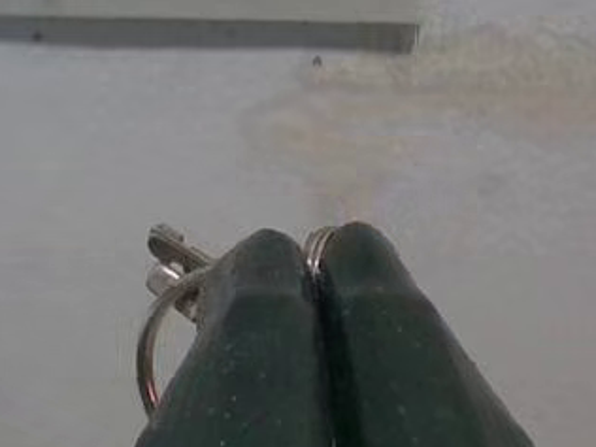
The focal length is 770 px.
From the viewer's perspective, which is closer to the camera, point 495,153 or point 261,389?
point 261,389

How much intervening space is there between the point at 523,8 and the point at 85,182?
21.2cm

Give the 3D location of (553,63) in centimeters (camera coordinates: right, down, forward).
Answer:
(9.4, -6.0, 29.1)

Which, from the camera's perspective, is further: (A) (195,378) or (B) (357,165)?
(B) (357,165)

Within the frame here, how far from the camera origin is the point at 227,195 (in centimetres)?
35.1

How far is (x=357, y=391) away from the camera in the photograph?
0.07m

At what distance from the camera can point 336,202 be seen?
0.34 m

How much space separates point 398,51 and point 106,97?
0.14m

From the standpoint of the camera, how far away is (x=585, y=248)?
319mm

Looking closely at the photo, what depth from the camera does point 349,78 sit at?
0.31 metres

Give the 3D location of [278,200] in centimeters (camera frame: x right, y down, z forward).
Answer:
(-0.9, -1.0, 34.5)

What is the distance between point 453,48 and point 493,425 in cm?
24.9

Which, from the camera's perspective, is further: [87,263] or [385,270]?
[87,263]

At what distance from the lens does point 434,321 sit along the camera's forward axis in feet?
0.25

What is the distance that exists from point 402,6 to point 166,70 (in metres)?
0.10

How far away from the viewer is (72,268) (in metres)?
0.39

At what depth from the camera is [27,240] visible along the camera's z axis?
0.39 m

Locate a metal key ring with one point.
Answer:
(155,319)
